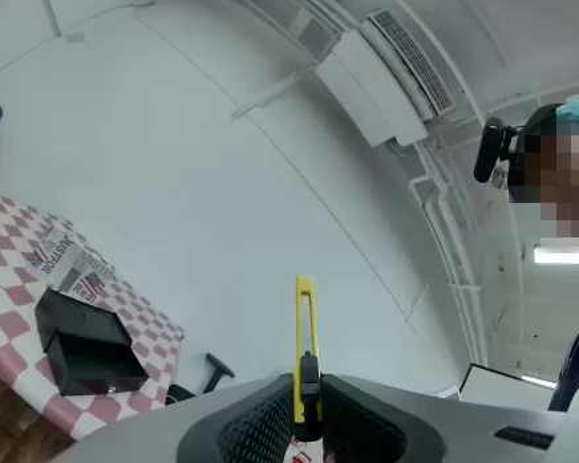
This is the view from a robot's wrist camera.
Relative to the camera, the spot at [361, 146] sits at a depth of 1.96 m.
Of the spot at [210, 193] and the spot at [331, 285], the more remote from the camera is the spot at [331, 285].
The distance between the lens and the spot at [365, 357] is 1.57 m.
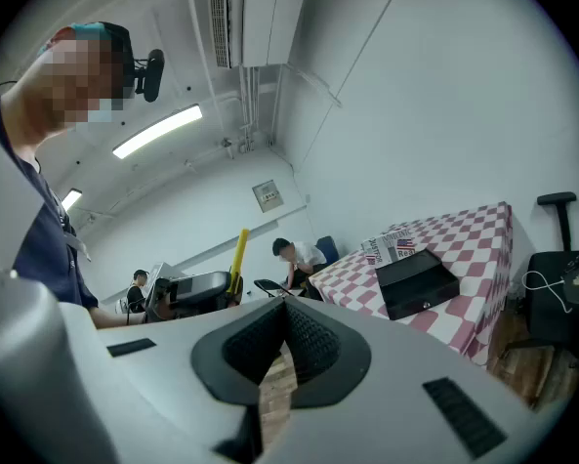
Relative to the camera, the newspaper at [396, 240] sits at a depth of 0.63 m.
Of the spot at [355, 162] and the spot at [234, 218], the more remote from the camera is the spot at [234, 218].
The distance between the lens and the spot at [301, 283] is 2.10 m.
